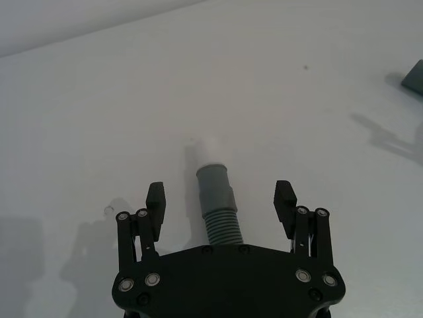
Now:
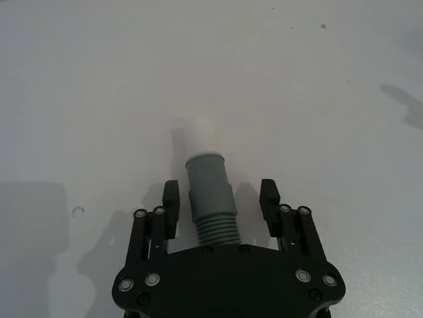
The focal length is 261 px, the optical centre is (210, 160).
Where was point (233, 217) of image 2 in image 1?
[233, 212]
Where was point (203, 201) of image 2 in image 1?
[211, 200]
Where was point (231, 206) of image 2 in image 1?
[231, 204]
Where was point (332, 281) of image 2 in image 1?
on the gripper
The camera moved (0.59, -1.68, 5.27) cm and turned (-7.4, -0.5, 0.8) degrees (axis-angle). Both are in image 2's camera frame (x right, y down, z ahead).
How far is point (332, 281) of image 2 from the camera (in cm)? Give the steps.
Match in image 1: it moves with the camera, so can't triangulate
Depth by eye ≈ 10.4 cm
